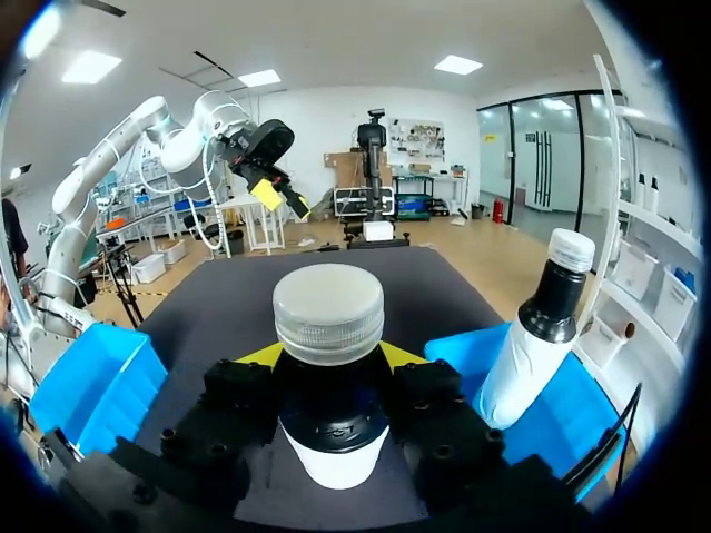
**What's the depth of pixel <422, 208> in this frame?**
approximately 407.1 cm

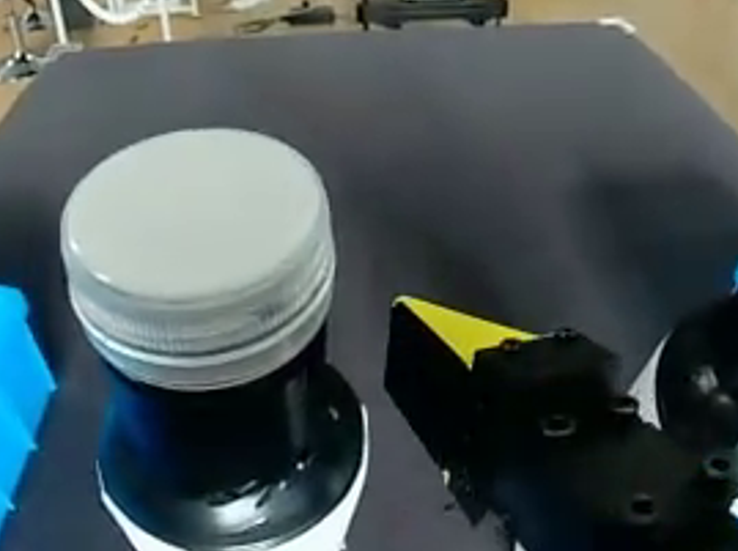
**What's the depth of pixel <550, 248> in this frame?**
approximately 36.2 cm

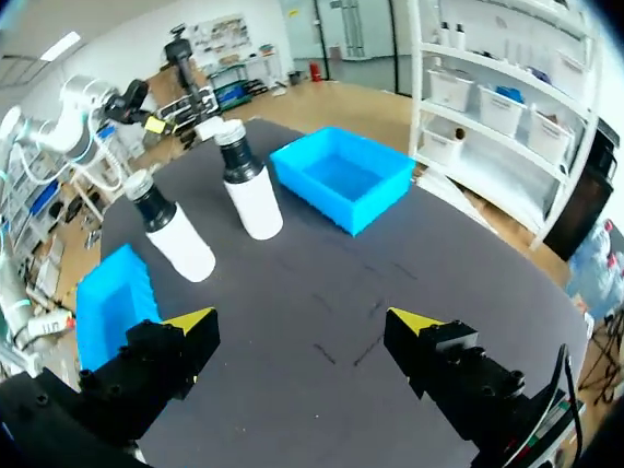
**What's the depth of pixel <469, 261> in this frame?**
approximately 30.3 cm

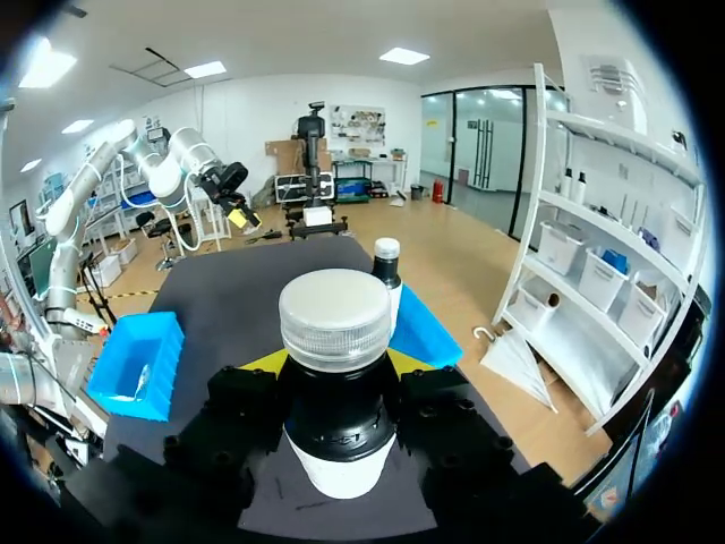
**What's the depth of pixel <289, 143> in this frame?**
approximately 366.8 cm

